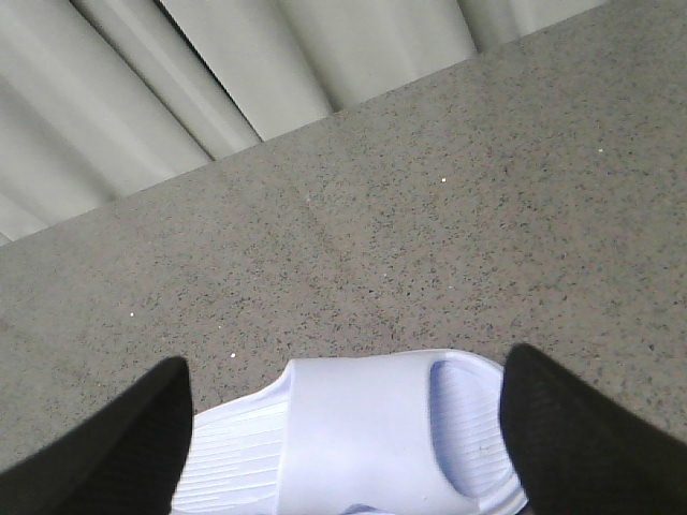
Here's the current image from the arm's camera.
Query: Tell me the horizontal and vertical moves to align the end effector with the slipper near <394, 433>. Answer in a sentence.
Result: The alignment correction needed for the slipper near <394, 433> in the end effector's frame is 2.4 cm to the right and 10.7 cm down.
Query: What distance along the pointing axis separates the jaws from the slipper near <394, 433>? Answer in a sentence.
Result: The fingertips would come level with the slipper near <394, 433> after a forward move of 11.2 cm.
